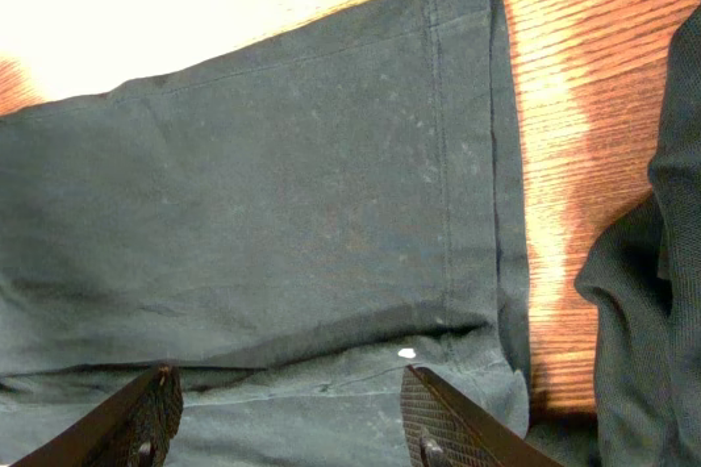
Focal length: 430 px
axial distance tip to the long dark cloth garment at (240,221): 14.7 cm
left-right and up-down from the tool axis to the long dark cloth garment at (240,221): left by 2.9 cm and down by 2.5 cm
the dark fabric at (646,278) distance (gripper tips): 16.3 cm
